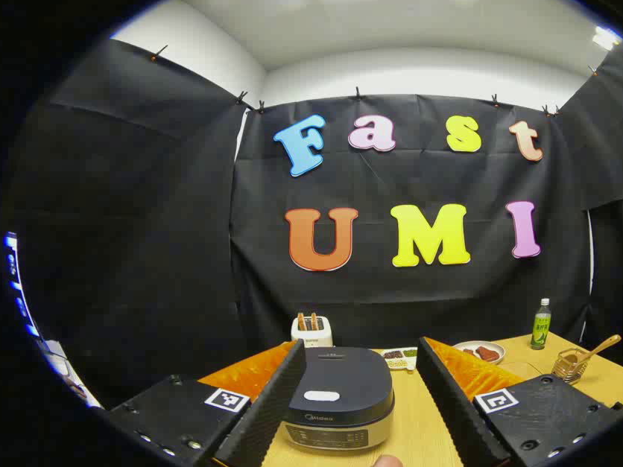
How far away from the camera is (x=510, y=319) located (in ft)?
2.365

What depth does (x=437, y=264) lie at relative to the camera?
2.933 ft

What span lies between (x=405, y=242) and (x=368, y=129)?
0.643 meters

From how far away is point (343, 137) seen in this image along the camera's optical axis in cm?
105.7

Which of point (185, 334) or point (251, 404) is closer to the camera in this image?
point (251, 404)

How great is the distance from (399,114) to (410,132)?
0.451 ft

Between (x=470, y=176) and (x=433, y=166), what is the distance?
0.191 metres

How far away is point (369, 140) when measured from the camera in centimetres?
102.4

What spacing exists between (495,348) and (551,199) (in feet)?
2.855

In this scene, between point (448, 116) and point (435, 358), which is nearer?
point (435, 358)

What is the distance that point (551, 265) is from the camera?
2.164 ft

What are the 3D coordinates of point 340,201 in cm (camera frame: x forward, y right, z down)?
(103.5, 12.3, -16.1)

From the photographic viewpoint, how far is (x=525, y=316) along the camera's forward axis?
2.251 ft

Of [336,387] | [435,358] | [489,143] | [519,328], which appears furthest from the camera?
[489,143]

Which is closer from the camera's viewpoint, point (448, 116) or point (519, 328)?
point (519, 328)

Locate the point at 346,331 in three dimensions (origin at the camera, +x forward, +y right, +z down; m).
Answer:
(0.935, 0.130, 0.480)

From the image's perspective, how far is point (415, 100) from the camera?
96.8 centimetres

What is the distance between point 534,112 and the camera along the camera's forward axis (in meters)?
0.737

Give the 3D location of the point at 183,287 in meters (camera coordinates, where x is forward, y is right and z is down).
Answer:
(0.843, -0.534, 0.236)

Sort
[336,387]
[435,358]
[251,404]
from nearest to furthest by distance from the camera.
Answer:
[251,404] < [435,358] < [336,387]

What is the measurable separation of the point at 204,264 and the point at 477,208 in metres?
1.231

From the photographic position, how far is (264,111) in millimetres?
1177

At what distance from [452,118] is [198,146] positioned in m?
1.236
